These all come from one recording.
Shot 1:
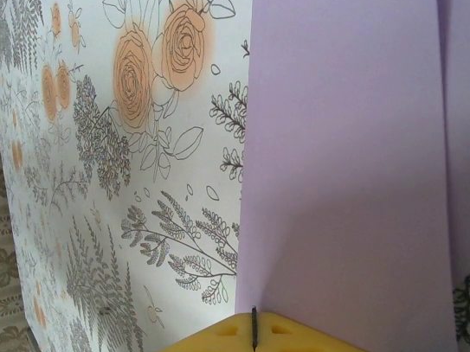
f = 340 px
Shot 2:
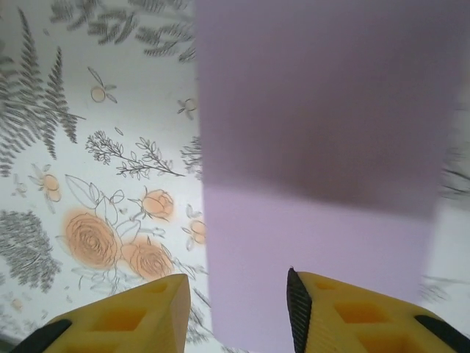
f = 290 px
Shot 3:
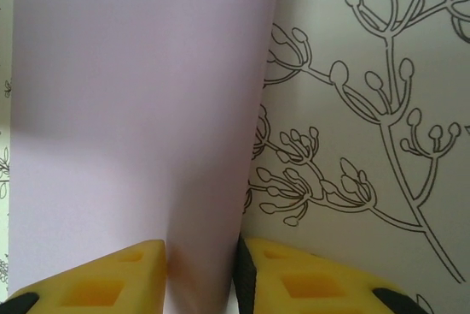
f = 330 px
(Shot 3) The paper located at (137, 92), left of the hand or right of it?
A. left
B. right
A. left
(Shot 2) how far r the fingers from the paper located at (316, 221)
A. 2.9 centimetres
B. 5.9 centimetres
B. 5.9 centimetres
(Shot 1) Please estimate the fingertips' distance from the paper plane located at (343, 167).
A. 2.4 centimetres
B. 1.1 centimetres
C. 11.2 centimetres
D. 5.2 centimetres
D. 5.2 centimetres
